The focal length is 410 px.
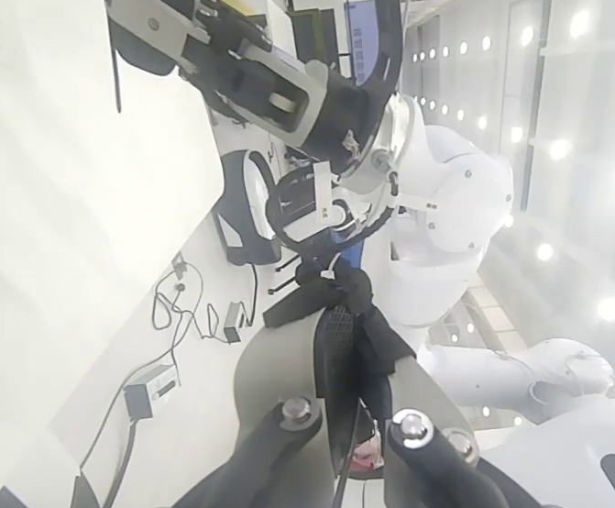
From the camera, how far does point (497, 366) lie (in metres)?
0.533

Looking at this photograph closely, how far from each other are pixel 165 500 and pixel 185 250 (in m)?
1.131

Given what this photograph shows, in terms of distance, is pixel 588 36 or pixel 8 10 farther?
pixel 588 36

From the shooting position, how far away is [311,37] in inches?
121.23

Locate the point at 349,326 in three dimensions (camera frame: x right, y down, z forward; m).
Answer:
(0.015, 0.026, 0.137)

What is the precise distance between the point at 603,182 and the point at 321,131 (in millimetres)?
5327

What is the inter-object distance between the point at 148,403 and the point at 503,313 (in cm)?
531.1

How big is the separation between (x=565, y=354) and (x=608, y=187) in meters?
4.886

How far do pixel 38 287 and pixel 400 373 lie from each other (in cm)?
33.0

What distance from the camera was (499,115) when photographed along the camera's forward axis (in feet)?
20.152

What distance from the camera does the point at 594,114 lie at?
448.9cm

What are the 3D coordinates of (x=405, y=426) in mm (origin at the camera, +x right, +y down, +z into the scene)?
(22, 39, 84)

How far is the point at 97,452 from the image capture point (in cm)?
129.8

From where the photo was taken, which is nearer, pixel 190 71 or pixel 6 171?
pixel 190 71

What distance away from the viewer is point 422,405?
9.4 cm

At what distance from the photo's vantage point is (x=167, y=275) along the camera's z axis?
1.928 meters

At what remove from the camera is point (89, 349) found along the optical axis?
0.384 meters

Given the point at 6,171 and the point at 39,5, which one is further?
the point at 39,5

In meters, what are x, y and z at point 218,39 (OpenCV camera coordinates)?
(-0.044, -0.112, 0.257)

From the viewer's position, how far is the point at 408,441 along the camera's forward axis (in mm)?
81

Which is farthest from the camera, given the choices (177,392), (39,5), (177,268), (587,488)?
(177,268)

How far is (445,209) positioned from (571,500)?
312 millimetres

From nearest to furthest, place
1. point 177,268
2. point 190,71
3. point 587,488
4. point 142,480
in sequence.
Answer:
1. point 190,71
2. point 587,488
3. point 142,480
4. point 177,268
